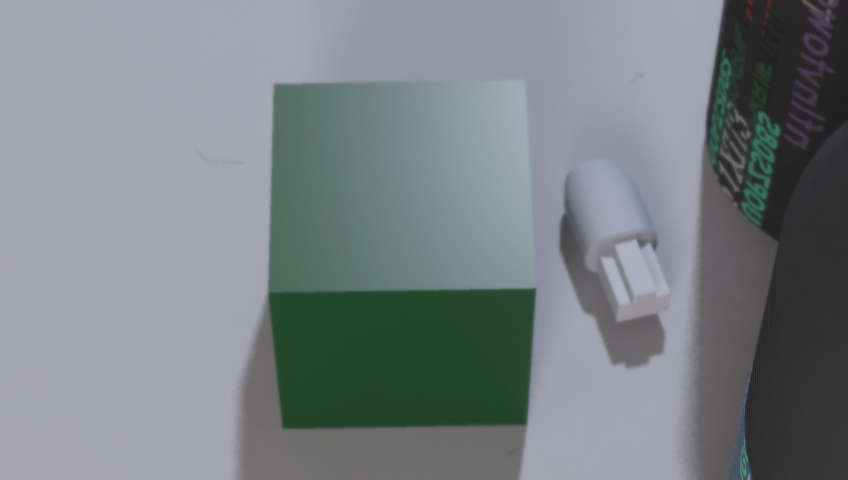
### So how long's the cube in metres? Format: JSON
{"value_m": 0.073}

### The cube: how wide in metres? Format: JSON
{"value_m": 0.052}

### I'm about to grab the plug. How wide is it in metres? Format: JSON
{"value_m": 0.017}

